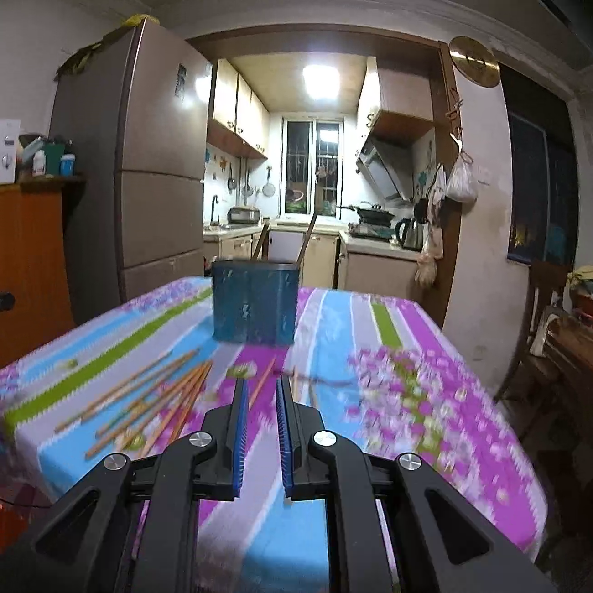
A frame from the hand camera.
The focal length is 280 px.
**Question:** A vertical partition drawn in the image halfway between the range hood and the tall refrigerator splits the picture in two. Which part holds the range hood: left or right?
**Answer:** right

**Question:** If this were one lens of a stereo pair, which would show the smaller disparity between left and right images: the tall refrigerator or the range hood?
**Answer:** the range hood

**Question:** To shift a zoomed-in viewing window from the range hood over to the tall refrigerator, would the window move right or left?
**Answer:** left

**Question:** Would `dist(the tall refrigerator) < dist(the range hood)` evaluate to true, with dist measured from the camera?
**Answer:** yes

